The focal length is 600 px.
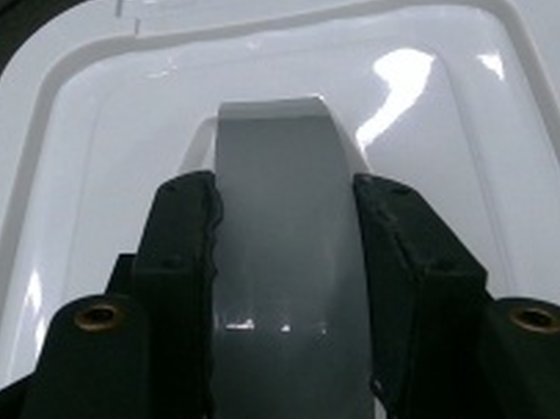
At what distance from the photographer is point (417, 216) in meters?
0.090

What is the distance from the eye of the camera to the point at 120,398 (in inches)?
2.30

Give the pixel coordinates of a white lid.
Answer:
[503, 141]

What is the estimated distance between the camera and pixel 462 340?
0.257ft

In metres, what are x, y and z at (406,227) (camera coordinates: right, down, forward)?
(0.018, 0.003, 0.087)

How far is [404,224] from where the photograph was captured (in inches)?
3.45

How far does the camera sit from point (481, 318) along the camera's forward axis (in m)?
0.076

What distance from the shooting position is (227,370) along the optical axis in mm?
85

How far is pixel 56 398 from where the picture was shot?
0.058 metres

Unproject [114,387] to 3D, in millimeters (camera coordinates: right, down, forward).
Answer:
(-17, 18, 60)

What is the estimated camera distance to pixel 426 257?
0.258ft
